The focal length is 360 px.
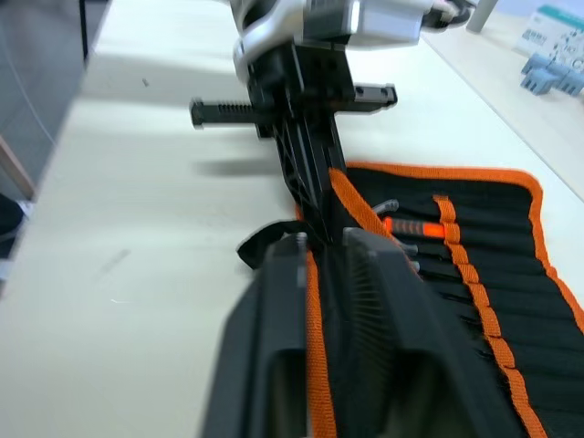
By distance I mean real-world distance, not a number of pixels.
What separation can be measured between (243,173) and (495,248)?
6.08 inches

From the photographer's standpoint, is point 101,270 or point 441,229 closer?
point 101,270

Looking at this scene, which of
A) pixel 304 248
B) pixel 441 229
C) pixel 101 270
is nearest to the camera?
pixel 304 248

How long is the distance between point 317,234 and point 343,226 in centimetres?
1.4

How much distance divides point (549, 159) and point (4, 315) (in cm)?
38.9

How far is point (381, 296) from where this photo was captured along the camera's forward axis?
6.7cm

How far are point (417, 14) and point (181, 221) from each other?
0.460ft

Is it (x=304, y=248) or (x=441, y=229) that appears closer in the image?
(x=304, y=248)

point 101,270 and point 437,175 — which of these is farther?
point 437,175

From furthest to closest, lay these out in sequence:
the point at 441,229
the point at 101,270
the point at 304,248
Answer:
the point at 441,229 → the point at 101,270 → the point at 304,248

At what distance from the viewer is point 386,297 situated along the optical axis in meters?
0.07

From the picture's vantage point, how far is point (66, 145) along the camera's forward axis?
0.21m

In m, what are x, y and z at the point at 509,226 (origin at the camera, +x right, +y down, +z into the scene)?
(0.131, 0.006, 0.213)

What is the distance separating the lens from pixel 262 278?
78 mm

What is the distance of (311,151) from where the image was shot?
0.18m

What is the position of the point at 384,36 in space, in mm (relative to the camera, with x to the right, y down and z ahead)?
(36, -71, 140)

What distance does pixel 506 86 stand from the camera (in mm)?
416

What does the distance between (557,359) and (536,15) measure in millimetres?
534

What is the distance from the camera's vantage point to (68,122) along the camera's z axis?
0.728ft

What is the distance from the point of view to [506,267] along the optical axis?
196 millimetres

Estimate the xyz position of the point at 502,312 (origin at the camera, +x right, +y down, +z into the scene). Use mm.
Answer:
(103, 47, 173)

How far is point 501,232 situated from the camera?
8.38 inches
